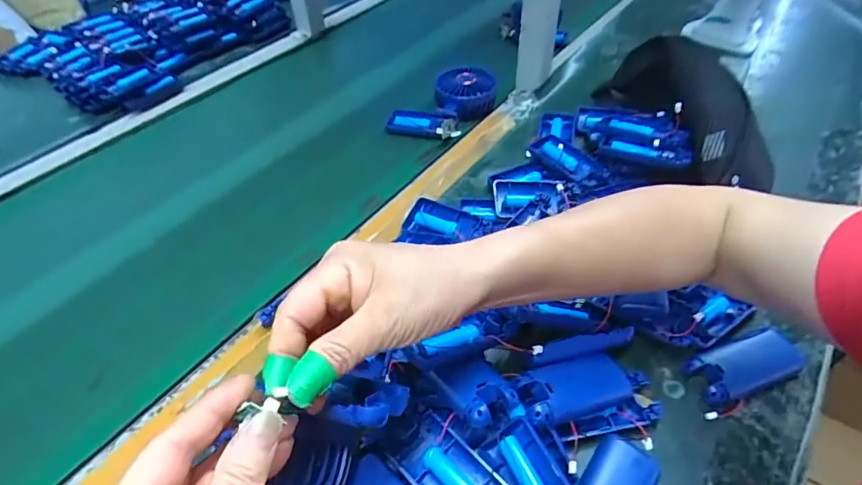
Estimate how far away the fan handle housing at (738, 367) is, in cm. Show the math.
Edge pixels: (705, 394), (803, 353)
Physical size: about 9.0 cm
Size in the image = sqrt((803 - 705)^2 + (394 - 353)^2) = 106 px
Focal length: about 480 px
Distance from the camera = focal length * physical size / size in the image = 480 * 9.0 / 106 = 40.8 cm
